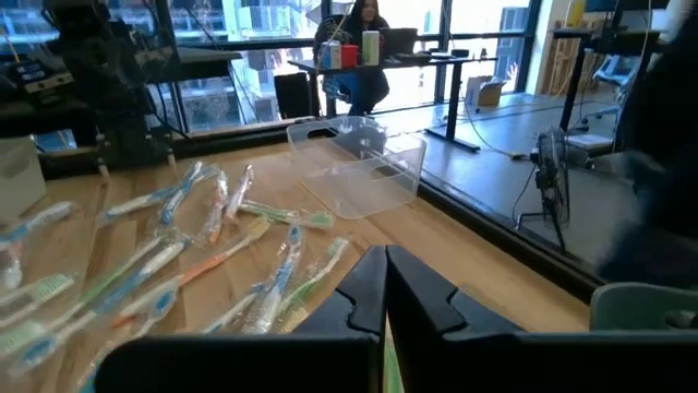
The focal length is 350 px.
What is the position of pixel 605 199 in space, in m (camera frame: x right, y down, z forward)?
(1.690, 0.021, 2.367)

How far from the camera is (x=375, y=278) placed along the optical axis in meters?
0.080

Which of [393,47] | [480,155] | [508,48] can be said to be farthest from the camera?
[508,48]

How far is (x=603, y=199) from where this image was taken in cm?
236.7

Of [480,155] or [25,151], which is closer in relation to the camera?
[25,151]

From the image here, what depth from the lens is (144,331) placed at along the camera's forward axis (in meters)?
0.289

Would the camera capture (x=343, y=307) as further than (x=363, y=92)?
No

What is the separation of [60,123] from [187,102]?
3.016 m

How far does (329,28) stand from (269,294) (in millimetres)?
2804

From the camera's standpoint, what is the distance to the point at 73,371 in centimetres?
25.8

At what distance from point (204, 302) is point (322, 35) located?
2.786 m

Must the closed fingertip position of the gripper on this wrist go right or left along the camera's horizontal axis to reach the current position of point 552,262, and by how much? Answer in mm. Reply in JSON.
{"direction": "right", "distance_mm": 183}

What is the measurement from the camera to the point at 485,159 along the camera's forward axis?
9.948 ft

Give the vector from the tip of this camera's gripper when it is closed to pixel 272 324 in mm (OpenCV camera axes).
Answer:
(-76, 82, 167)

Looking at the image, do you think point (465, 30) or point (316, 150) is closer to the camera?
point (316, 150)

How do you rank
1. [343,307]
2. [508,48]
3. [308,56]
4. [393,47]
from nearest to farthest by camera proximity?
[343,307] → [393,47] → [308,56] → [508,48]

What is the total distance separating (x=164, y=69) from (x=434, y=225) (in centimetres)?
43.8

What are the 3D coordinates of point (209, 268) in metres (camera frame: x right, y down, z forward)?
(-0.151, 0.075, 0.365)

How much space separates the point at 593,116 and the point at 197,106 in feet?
13.346

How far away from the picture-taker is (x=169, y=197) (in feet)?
1.679

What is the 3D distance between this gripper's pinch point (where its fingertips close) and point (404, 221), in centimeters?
34.7

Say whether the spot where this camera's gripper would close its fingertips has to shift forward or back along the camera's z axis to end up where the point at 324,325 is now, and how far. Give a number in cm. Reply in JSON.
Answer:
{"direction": "back", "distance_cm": 5.0}

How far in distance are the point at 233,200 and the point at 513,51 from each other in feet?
18.693

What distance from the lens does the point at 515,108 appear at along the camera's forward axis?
4661 millimetres

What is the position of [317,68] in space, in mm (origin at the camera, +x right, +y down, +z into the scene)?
(-257, -867, 2394)

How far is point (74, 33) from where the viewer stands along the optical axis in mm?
439

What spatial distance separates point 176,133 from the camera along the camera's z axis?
750 mm
